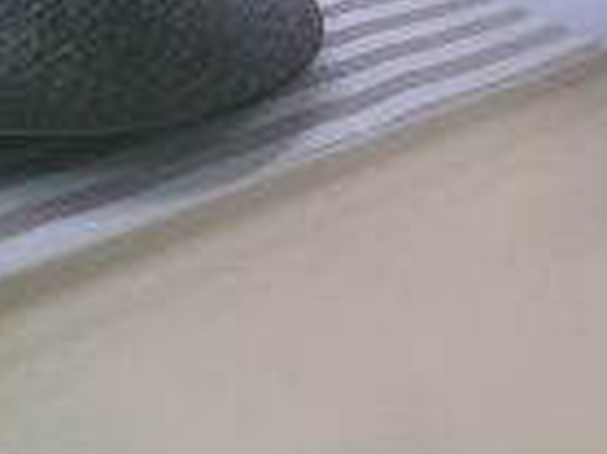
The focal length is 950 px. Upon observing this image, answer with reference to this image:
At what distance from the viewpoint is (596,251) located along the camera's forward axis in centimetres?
29.4

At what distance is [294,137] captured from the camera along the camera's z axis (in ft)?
1.09

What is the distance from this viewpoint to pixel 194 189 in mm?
296

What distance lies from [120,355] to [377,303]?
72 millimetres

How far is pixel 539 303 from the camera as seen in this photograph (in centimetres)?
27.0

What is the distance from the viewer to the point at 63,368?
0.733ft

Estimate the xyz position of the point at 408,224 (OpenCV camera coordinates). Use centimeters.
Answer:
(3.2, -0.1, 29.1)

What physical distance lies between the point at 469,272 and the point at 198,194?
0.283 feet

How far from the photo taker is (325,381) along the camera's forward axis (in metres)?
0.23

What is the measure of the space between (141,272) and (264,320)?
1.42 inches

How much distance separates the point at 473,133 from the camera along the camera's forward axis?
34.4 centimetres

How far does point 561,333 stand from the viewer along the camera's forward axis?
0.26m

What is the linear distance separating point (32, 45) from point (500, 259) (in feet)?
0.61

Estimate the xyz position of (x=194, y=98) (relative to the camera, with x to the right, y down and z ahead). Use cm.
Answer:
(-3.5, -4.2, 30.5)

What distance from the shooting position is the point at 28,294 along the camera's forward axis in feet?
0.78

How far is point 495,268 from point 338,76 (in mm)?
127

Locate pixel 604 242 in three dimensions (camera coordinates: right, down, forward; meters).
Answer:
(0.096, 0.005, 0.299)
